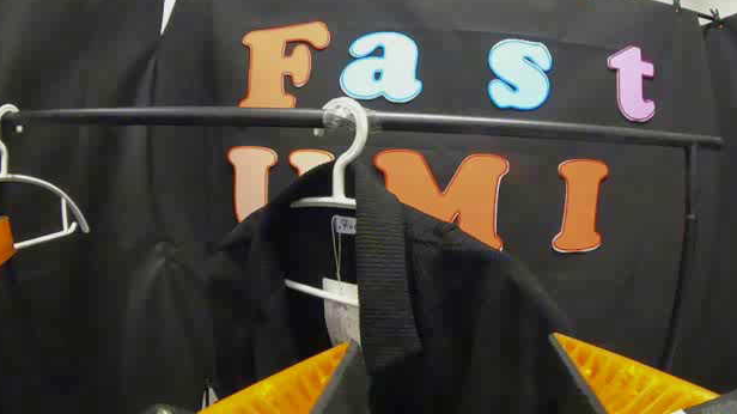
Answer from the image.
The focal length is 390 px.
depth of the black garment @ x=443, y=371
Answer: Roughly 261 mm from the viewpoint.
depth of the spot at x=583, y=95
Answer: Roughly 1011 mm from the viewpoint.
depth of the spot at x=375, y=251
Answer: Roughly 257 mm from the viewpoint.
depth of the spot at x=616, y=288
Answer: Roughly 1016 mm from the viewpoint.
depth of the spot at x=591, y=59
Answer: Roughly 1010 mm from the viewpoint.
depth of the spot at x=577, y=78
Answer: Roughly 1014 mm from the viewpoint.
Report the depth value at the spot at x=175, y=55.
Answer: The camera is 1102 mm from the spot at x=175, y=55.
